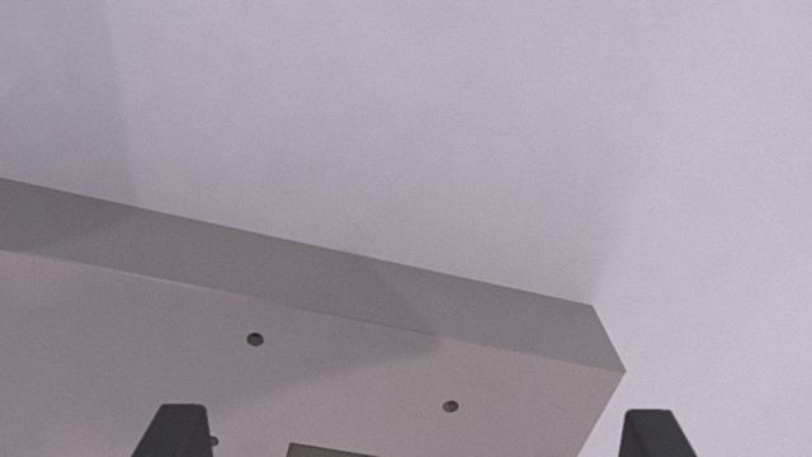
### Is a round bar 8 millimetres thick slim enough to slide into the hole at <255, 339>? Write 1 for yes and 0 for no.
0

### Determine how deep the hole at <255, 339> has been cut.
4 millimetres

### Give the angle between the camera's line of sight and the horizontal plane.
61 deg

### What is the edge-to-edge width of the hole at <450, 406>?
4 millimetres

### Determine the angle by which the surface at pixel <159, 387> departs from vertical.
90 deg

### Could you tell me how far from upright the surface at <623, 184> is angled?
90 deg

